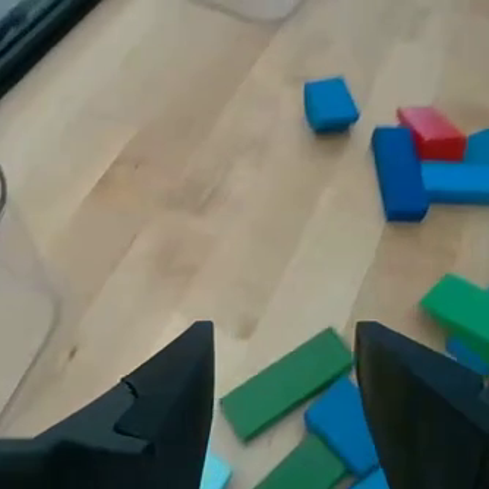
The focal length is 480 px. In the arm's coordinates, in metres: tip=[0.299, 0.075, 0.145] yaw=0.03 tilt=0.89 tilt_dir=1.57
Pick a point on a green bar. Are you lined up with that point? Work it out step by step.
Green bar: pixel (283, 384)
Where the gripper would land, going straight down: (247, 462)
Error right in the image: about 0.018 m
Error up in the image: about 0.035 m
Image right, in the arm's axes = (cos(yaw), sin(yaw)) = (cos(0.03), sin(0.03)) = (1.000, 0.030)
Image up, in the arm's axes = (-sin(yaw), cos(yaw)) = (-0.030, 1.000)
Move = error right * image right + error up * image up = 0.018 * (1.000, 0.030) + 0.035 * (-0.030, 1.000) = (0.017, 0.036) m
Goal = tip + move = (0.299, 0.075) + (0.017, 0.036) = (0.316, 0.111) m
Length of the move = sqrt(0.017^2 + 0.036^2) = 0.040 m
Lined up (within 0.02 m)? 0.040 >= 0.02, so no
